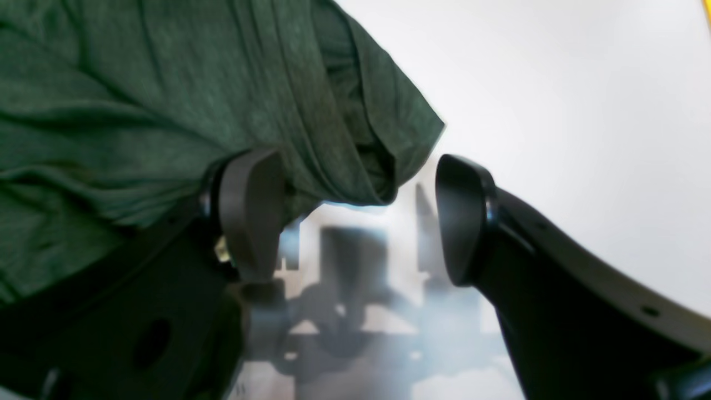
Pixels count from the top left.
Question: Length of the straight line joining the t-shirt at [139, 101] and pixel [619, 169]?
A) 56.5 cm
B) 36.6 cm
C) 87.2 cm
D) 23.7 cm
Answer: D

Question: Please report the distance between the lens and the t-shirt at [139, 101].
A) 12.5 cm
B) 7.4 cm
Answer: A

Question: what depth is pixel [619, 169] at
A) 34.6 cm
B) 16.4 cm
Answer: B

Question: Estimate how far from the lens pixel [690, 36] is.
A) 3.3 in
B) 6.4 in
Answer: B

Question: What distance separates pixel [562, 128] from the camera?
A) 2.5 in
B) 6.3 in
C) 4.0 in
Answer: B

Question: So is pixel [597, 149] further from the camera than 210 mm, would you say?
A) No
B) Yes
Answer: A

